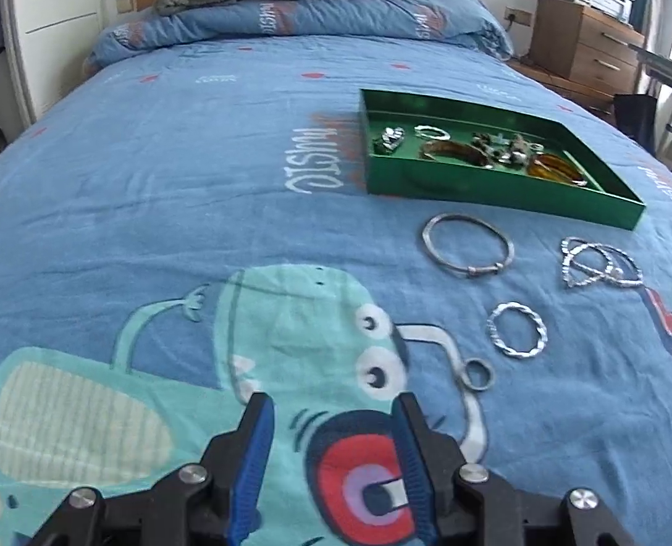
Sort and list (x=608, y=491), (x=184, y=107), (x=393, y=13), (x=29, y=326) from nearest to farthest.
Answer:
(x=608, y=491) < (x=29, y=326) < (x=184, y=107) < (x=393, y=13)

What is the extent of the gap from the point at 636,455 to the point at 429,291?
177 millimetres

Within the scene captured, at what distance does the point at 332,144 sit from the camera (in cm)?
38.6

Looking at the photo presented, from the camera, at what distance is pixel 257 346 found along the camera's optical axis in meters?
0.208

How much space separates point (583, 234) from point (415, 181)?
16.9cm

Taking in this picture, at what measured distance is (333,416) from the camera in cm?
18.1

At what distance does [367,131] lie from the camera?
0.342m

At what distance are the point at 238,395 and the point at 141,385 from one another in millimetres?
58

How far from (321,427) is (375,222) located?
16.4cm

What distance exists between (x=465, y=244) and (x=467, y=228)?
0.072 ft

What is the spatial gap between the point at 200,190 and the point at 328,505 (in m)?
0.273

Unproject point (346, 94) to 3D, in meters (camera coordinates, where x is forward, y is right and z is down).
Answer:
(0.540, 0.017, -0.276)

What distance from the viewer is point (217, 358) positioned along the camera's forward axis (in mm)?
201

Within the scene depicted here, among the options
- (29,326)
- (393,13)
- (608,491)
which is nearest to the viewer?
(608,491)

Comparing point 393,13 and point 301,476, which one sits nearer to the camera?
point 301,476

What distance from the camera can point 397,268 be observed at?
0.255 metres

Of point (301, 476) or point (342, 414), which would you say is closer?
point (301, 476)

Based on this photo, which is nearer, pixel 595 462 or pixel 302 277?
pixel 595 462

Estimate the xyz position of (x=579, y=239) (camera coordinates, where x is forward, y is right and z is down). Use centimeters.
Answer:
(28.8, 21.6, -3.3)

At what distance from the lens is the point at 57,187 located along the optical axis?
34.7cm

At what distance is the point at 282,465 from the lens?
0.533ft

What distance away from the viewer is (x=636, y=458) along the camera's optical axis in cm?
15.3

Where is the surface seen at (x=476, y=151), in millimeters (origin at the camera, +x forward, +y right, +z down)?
(373, 150, -133)
